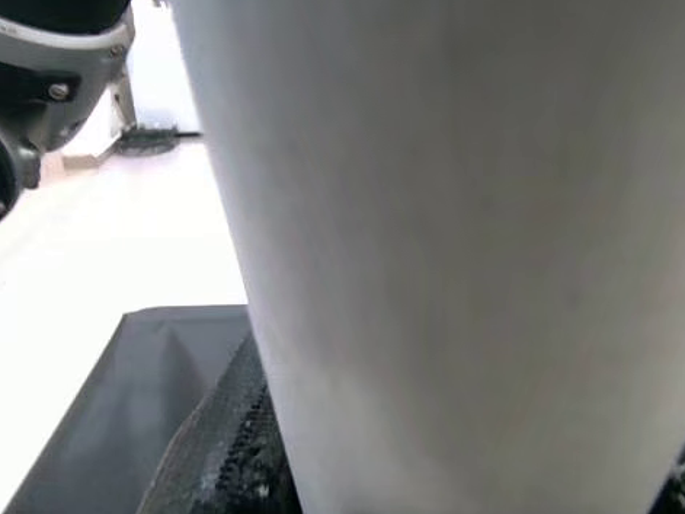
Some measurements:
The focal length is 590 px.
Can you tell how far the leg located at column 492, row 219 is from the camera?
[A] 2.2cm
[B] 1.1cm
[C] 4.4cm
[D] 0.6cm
[C] 4.4cm

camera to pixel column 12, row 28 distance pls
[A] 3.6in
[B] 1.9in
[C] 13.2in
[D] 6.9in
[D] 6.9in

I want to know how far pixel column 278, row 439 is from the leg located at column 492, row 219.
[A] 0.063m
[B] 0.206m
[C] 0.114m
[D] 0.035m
[D] 0.035m

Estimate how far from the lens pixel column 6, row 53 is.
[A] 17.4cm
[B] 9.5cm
[A] 17.4cm

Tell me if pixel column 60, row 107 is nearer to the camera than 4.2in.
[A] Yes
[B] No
[B] No

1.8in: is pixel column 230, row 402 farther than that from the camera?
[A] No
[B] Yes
[B] Yes

